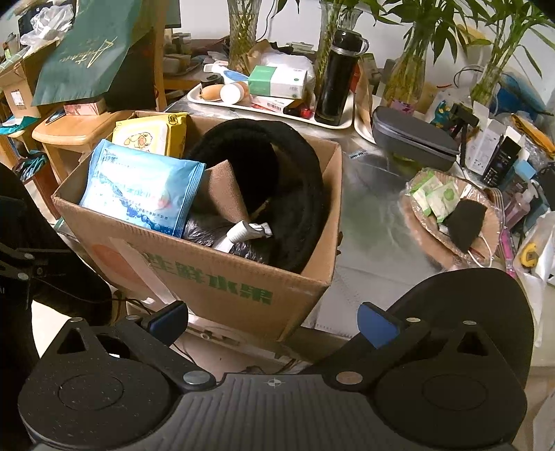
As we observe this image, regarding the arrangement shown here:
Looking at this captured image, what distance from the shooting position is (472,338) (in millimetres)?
68

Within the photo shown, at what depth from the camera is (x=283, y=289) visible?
17.9 cm

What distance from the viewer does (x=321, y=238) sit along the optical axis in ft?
0.689

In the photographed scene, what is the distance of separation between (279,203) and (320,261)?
11.0 centimetres

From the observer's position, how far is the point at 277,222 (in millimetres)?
267

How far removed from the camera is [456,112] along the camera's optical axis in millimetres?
482

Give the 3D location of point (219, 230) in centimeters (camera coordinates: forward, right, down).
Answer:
(22.6, -4.9, -0.9)

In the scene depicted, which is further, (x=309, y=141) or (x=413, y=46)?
(x=413, y=46)

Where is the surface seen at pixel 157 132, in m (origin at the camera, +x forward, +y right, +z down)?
(0.229, -0.120, -0.111)

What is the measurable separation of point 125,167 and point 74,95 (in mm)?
695

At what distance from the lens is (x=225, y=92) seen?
1.766 feet

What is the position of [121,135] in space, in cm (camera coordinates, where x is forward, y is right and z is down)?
(22.5, -16.3, -11.2)

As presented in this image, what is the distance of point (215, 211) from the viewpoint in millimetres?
239

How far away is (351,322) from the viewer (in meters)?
0.327

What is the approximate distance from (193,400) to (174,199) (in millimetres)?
191

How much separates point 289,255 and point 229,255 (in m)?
0.076

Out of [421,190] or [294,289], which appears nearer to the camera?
[294,289]

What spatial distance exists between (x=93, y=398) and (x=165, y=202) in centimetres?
18.9

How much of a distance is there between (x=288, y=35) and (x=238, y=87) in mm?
720

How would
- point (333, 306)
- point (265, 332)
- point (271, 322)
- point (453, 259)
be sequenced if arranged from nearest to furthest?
point (271, 322), point (265, 332), point (333, 306), point (453, 259)

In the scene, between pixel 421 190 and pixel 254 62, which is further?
pixel 254 62

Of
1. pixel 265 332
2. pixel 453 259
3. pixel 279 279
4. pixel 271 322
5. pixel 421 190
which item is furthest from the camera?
pixel 421 190

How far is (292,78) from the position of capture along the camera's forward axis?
1.694ft
